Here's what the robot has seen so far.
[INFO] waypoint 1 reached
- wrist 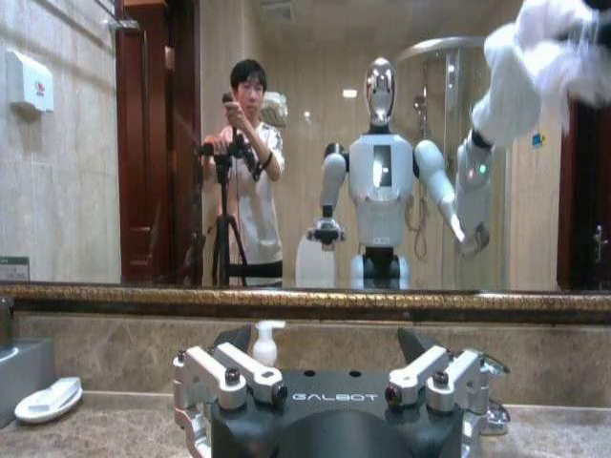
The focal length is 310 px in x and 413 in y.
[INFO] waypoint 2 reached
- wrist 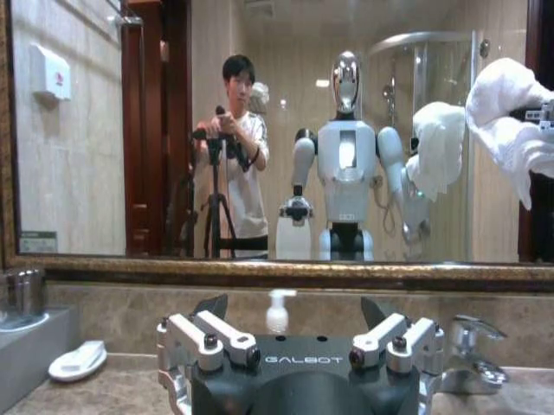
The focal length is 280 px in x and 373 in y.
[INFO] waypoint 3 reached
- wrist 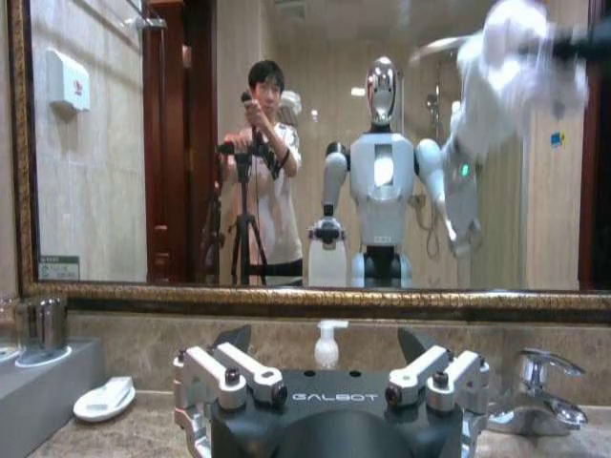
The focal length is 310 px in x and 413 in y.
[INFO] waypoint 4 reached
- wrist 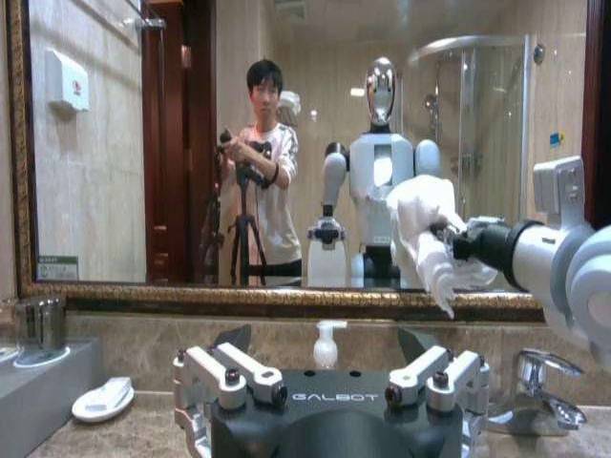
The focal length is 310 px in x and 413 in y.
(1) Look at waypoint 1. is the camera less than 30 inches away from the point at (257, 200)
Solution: no
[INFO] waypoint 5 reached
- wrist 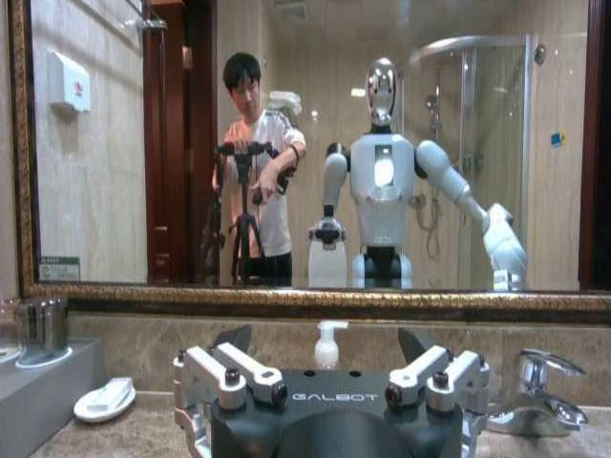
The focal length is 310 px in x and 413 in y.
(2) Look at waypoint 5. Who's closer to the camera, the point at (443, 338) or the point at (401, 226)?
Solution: the point at (443, 338)
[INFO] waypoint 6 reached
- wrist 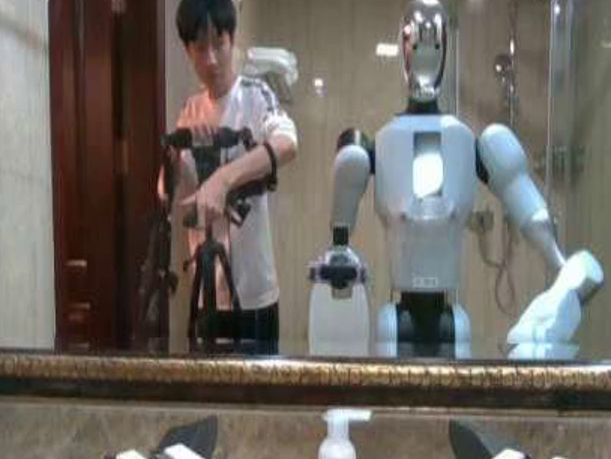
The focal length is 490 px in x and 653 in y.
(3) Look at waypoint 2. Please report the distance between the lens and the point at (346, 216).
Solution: 35.1 inches
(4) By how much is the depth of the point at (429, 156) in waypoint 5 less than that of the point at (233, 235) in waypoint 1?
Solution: 14.0 inches
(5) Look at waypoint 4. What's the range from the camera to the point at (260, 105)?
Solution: 43.5 inches
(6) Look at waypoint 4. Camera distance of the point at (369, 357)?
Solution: 21.1 inches
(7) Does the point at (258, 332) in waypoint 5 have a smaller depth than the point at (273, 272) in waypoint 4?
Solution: yes
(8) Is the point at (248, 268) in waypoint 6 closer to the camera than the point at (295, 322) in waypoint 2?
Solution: no
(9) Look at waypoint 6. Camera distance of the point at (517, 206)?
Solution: 33.6 inches
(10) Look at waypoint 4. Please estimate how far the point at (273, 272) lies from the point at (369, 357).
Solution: 25.2 inches
